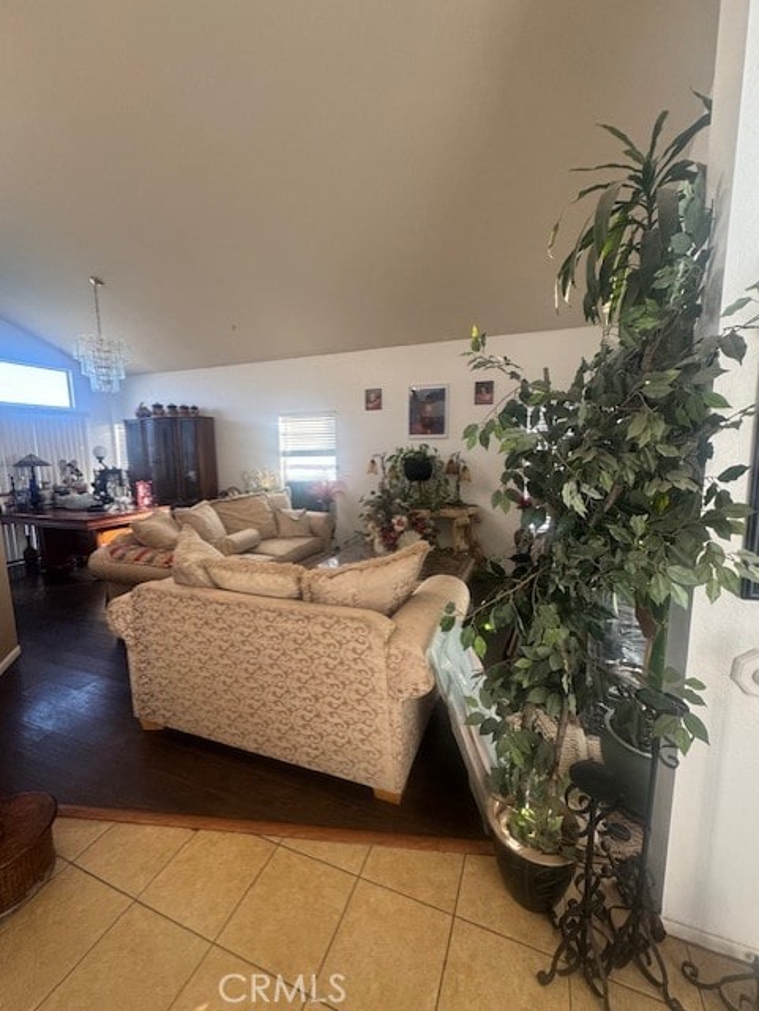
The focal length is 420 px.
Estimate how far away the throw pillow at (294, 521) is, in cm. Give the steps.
Endpoints: (276, 522), (308, 522)
Actual size ~ 33.6 cm
Size in the image = 308 - 276 = 32 px
Depth = focal length * actual size / size in the image = 420 * 33.6 / 32 = 441.0 cm
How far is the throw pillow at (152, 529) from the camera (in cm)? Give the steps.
Endpoints: (130, 529), (180, 529)
Actual size ~ 37.5 cm
Size in the image = 180 - 130 = 50 px
Depth = focal length * actual size / size in the image = 420 * 37.5 / 50 = 315.0 cm
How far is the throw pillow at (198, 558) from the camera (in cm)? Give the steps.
Endpoints: (191, 527), (191, 586)
Actual size ~ 27.0 cm
Size in the image = 586 - 527 = 59 px
Depth = focal length * actual size / size in the image = 420 * 27.0 / 59 = 192.2 cm
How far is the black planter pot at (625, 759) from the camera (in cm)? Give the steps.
Endpoints: (606, 715), (647, 814)
Actual size ~ 32.3 cm
Size in the image = sqrt((647 - 606)**2 + (814 - 715)**2) = 107 px
Depth = focal length * actual size / size in the image = 420 * 32.3 / 107 = 126.8 cm
